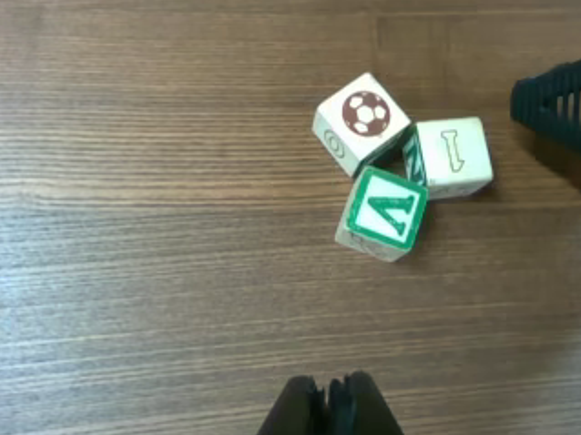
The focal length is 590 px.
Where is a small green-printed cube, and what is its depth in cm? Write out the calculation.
Position in the image: (381, 217)
Edge pixels: (349, 202), (417, 228)
Size in pixels = √((417 − 349)² + (228 − 202)²) = 73 px
Real size ≈ 3.0 cm
Depth = focal length × real size / size in pixels = 590 × 3.0 / 73 = 24.2 cm
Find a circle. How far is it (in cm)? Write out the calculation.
Position in the image: (365, 106)
Edge pixels: (343, 113), (390, 113)
Size in pixels = 390 − 343 = 47 px
Real size ≈ 2.1 cm
Depth = focal length × real size / size in pixels = 590 × 2.1 / 47 = 26.4 cm
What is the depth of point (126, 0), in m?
0.289
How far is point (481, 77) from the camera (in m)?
0.303
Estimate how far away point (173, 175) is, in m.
0.270
